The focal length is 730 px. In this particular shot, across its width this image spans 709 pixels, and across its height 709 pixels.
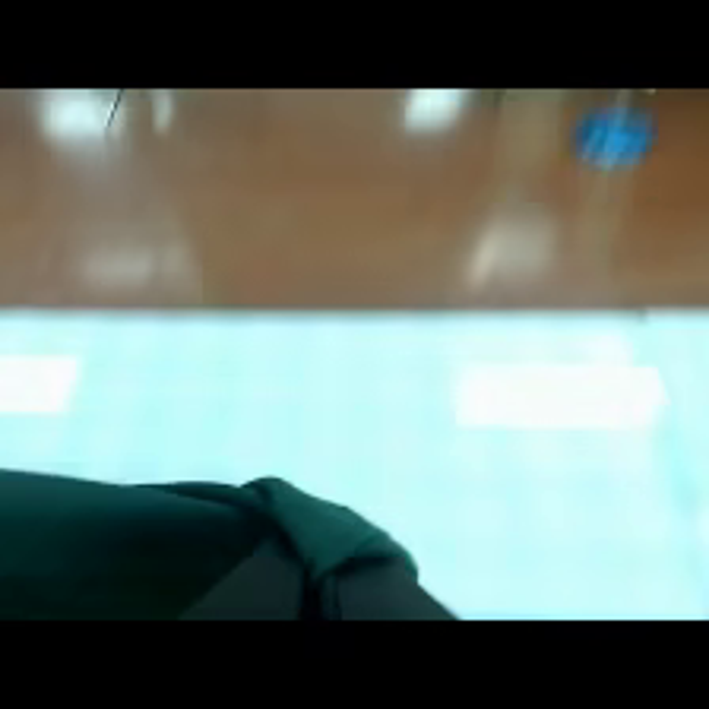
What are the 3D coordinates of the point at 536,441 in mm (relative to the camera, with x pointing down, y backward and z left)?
(51, -770, -243)

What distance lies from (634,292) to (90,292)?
0.68 m

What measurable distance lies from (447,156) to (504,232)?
16.1 centimetres

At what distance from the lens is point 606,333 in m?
0.85

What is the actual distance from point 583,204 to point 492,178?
126 millimetres

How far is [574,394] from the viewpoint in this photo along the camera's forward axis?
31.58 inches

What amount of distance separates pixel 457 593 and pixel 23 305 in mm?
635

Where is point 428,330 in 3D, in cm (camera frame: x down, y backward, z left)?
(-7.5, -86.5, -14.4)

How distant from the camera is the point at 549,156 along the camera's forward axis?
1021 millimetres

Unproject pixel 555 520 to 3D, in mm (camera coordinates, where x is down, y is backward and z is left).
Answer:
(125, -717, -245)

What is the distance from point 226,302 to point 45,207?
1.055ft

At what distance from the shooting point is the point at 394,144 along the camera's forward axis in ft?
3.43

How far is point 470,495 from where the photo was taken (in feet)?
2.42

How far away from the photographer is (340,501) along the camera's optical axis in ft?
2.43

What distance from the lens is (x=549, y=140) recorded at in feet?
3.41

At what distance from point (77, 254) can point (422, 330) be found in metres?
0.47

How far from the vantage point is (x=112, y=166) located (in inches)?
41.52

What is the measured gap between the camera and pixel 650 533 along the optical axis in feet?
2.32
